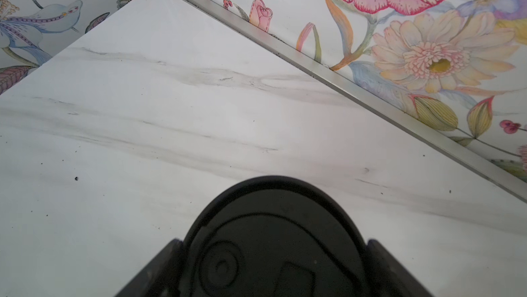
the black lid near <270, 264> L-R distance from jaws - 0.1 cm left
